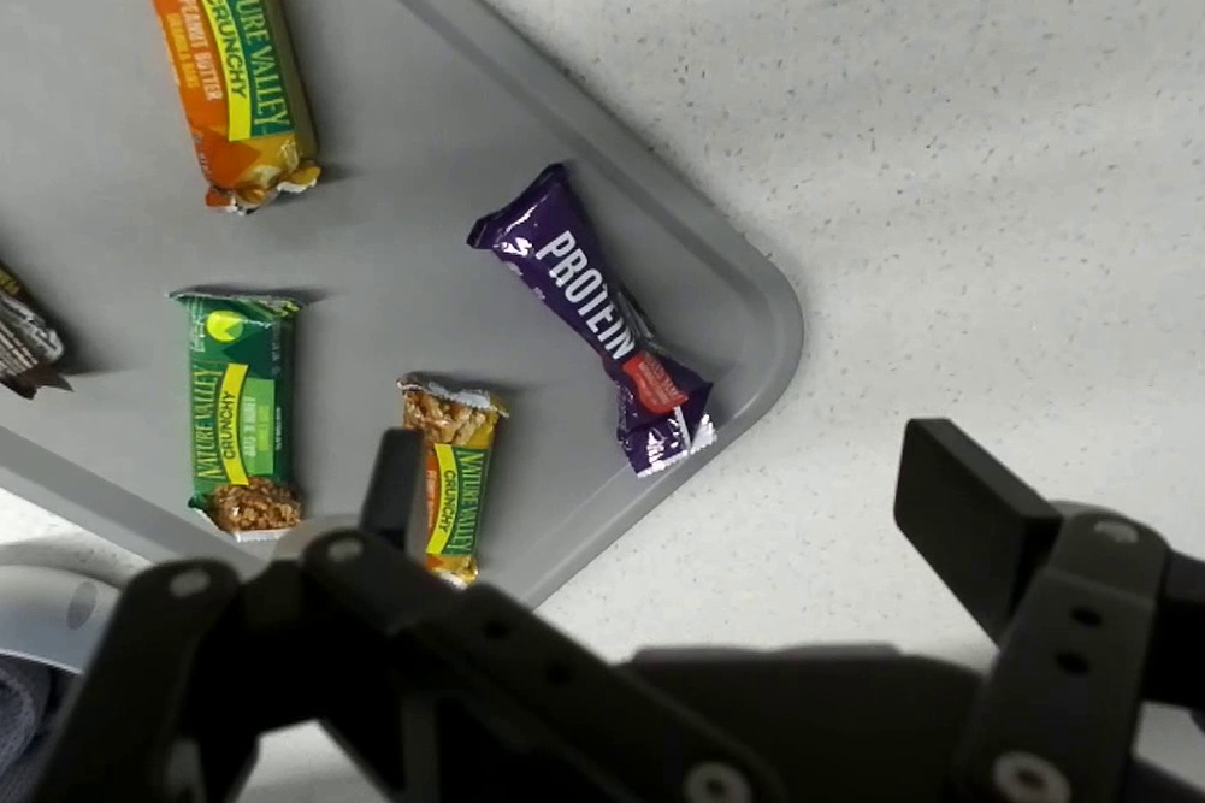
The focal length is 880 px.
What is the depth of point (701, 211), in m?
0.359
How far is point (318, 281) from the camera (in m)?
0.379
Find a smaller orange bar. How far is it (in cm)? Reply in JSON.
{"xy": [456, 501], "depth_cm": 41.4}
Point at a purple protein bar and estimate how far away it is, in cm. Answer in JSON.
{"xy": [590, 297], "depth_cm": 35.9}
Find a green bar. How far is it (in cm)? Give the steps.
Position in the image: (241, 406)
Edge pixels: (189, 399), (291, 390)
Size in pixels = √((291 − 189)² + (399 − 390)²) = 102 px
Physical size ≈ 4.3 cm
Depth = focal length × physical size / size in pixels = 880 × 4.3 / 102 = 37.1 cm
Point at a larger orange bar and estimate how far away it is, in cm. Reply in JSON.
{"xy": [232, 68], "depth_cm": 30.5}
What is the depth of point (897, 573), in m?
0.501
